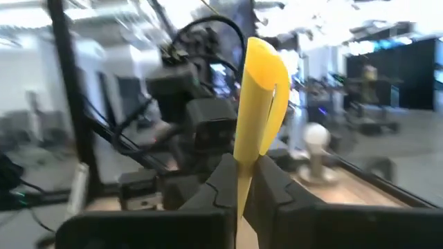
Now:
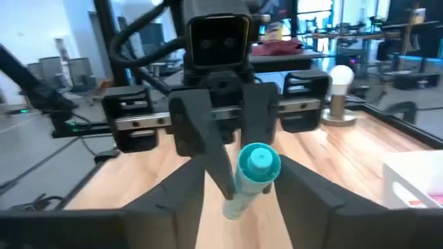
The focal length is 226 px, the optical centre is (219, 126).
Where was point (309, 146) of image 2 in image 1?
hidden
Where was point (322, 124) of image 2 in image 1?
[305, 186]
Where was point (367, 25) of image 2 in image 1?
[331, 80]
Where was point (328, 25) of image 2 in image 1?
[297, 79]
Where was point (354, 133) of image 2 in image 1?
[337, 194]
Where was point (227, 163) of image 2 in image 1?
moved
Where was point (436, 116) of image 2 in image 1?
[404, 162]
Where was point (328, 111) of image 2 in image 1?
[309, 171]
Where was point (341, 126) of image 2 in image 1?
[324, 188]
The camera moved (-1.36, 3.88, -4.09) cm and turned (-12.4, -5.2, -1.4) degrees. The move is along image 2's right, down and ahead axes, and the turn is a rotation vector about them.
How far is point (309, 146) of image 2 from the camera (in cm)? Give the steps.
Same point in image 1: hidden, so can't triangulate
Estimated depth ≈ 50.8 cm
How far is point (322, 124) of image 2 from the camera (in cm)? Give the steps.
Same point in image 1: (305, 186)
Lens distortion: small
With the camera's turn undone = (305, 186) rotated by (12.4, 5.2, 1.4) degrees = (325, 139)
Disparity in y = 139 - 124 = 15 px
Pixels from centre = 139 - 126 = 13 px
Depth = (focal length · move down - pixels from centre · move ahead) / disparity = (226 · 3.88 - 13 · (-4.09)) / 15 = (876.88 - (-53.17)) / 15 = 930.05 / 15 = 62.0 cm
